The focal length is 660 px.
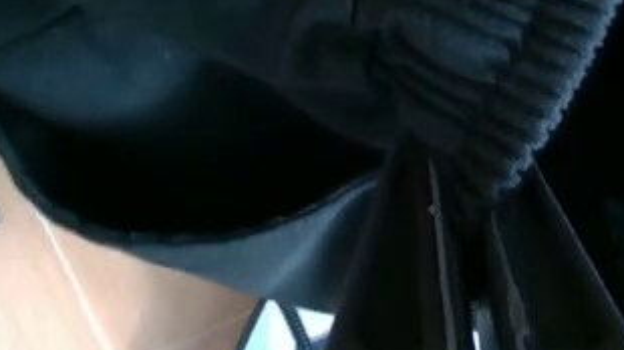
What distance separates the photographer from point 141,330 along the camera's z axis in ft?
3.994

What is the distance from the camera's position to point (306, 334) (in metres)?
0.981

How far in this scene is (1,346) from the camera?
1213 mm

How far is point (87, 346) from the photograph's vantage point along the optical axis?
1213mm

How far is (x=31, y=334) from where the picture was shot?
1.215 metres

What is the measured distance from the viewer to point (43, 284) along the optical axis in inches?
48.33
